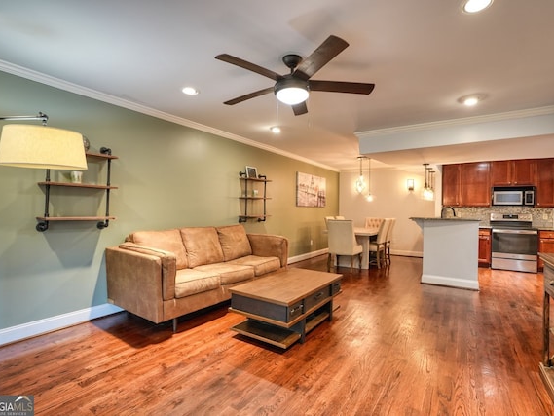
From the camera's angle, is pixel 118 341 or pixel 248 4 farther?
pixel 118 341

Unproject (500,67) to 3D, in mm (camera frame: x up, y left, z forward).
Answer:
(1177, -1881, 2304)

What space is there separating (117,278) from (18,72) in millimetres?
2081

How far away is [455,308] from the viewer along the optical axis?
11.0 feet

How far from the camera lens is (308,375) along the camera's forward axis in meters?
2.01

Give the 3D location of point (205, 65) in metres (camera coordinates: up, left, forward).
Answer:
(1.22, 0.60, 2.41)

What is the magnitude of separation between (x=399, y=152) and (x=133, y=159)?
12.1 feet

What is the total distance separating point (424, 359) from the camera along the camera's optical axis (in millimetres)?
2195

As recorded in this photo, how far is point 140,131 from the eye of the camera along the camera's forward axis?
3438 millimetres

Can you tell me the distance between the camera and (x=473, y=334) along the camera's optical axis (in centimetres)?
264

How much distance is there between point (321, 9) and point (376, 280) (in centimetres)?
410

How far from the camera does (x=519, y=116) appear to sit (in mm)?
3268

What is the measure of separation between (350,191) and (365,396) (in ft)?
21.9

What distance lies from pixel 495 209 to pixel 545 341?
4.79 metres

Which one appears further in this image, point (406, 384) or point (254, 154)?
point (254, 154)

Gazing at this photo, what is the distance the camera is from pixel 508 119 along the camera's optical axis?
3336 mm

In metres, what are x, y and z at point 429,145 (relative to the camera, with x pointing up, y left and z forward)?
(0.87, -2.13, 3.84)

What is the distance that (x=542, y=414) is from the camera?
159 centimetres

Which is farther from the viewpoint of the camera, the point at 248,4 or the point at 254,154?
the point at 254,154

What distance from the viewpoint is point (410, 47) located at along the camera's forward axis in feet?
6.74

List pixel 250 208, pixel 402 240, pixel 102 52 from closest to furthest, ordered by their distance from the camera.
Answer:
pixel 102 52, pixel 250 208, pixel 402 240

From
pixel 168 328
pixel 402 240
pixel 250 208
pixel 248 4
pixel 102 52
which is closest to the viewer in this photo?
pixel 248 4

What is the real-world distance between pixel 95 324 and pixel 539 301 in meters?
5.32
